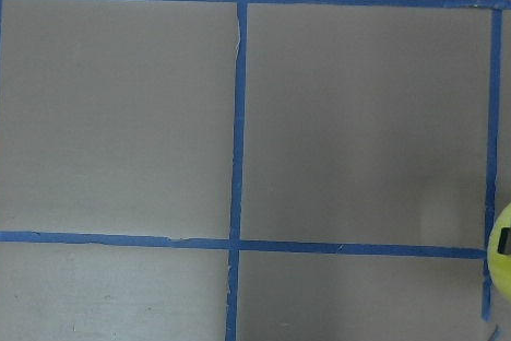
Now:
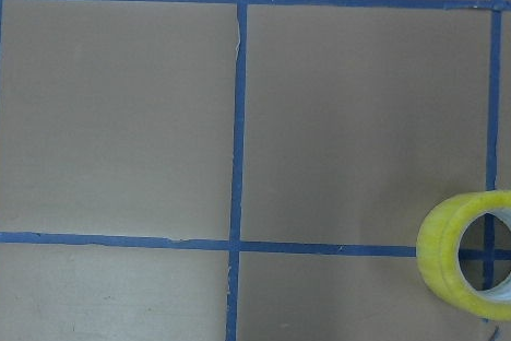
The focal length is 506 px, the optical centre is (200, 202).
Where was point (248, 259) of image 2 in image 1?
[248, 258]
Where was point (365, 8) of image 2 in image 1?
[365, 6]
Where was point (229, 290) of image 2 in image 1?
[229, 289]
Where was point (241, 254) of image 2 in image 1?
[241, 253]
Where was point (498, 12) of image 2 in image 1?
[499, 11]
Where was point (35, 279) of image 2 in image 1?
[35, 278]
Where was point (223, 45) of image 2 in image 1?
[223, 44]
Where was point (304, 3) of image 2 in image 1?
[304, 2]
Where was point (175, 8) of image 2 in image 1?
[175, 6]
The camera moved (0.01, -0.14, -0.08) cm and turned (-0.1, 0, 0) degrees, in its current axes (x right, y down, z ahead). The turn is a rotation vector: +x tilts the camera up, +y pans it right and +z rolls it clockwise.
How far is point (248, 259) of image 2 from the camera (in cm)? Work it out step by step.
Match in image 1: (248, 258)
Lens distortion: small
Corrected for the turn = (248, 258) rotated by (0.1, 0, 0) degrees = (248, 257)
Disparity in y = 257 - 259 = -2 px, too small to triangulate
Depth by eye ≈ 48.5 cm
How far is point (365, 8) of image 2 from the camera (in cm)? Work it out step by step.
Match in image 1: (365, 6)
Lens distortion: small
Corrected for the turn = (365, 6) rotated by (0.1, 0, 0) degrees = (365, 5)
Disparity in y = 5 - 8 = -3 px, too small to triangulate
Depth by eye ≈ 48.6 cm
